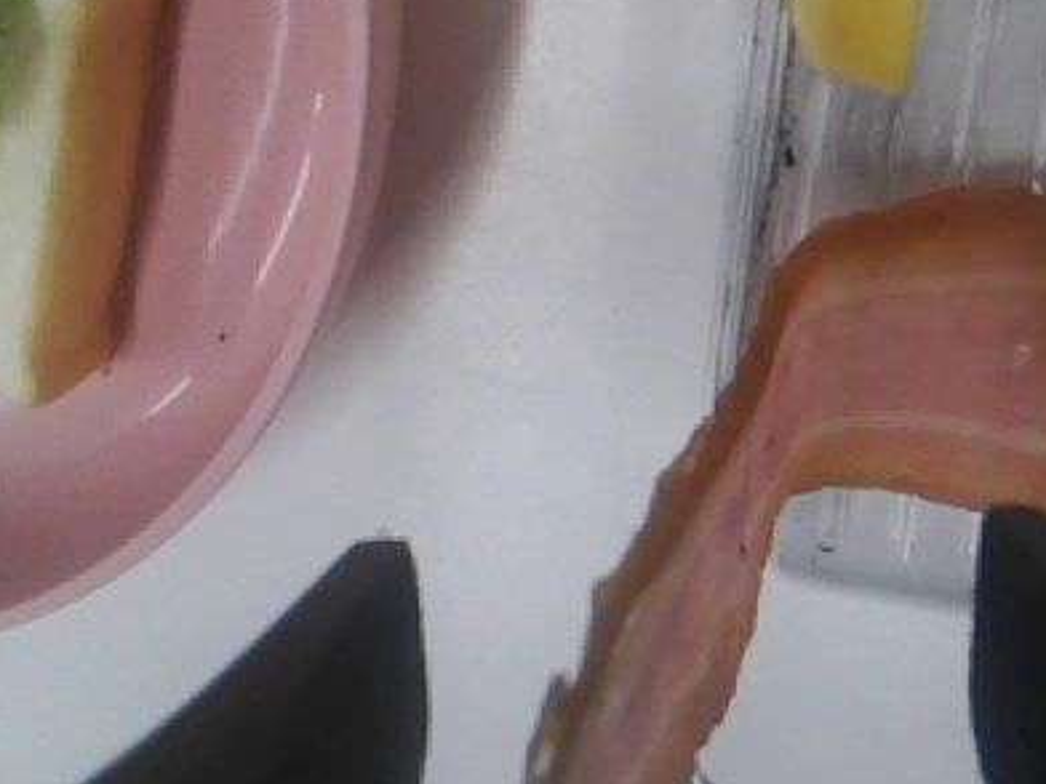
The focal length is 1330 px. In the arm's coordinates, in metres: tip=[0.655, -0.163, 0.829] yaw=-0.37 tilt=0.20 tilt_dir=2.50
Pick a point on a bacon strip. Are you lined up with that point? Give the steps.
Bacon strip: pixel (935, 356)
Where the gripper would land: (676, 620)
Offset right in the image ≈ 0.024 m
Offset up in the image ≈ 0.003 m
Image right, in the arm's axes = (cos(yaw), sin(yaw)) = (cos(-0.37), sin(-0.37)) = (0.932, -0.362)
Image up, in the arm's axes = (-sin(yaw), cos(yaw)) = (0.362, 0.932)
Move = offset right * image right + offset up * image up = 0.024 * (0.932, -0.362) + 0.003 * (0.362, 0.932) = (0.023, -0.006) m
New position = tip + move = (0.655, -0.163) + (0.023, -0.006) = (0.678, -0.169) m
Length of the move = sqrt(0.023^2 + (-0.006)^2) = 0.024 m
Lined up (within 0.02 m)? 0.024 >= 0.02, so no
